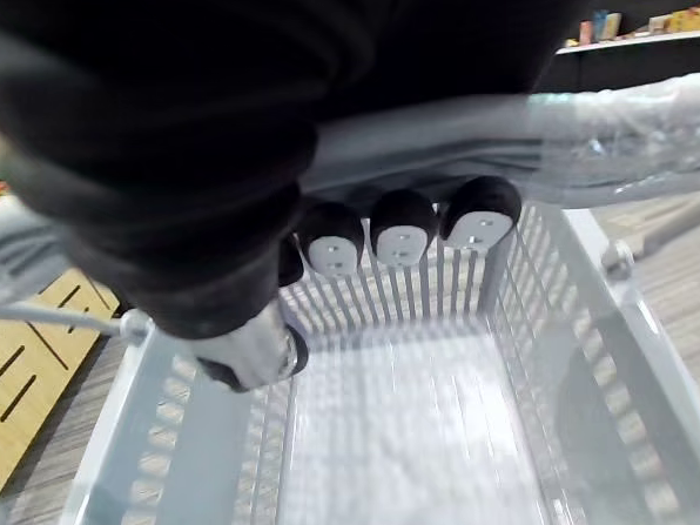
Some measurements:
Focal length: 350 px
Distance (the basket handle @ (579, 116), the point at (194, 345)): 9.2 cm
the basket handle @ (579, 116)/the point at (17, 436) farther from lens: the point at (17, 436)
viewer distance to the point at (544, 128): 7.6 cm
the point at (564, 321) depth: 19.2 cm
camera-to-point at (298, 336) distance: 11.7 cm
farther target (the point at (661, 368), the point at (316, 180)): the point at (661, 368)
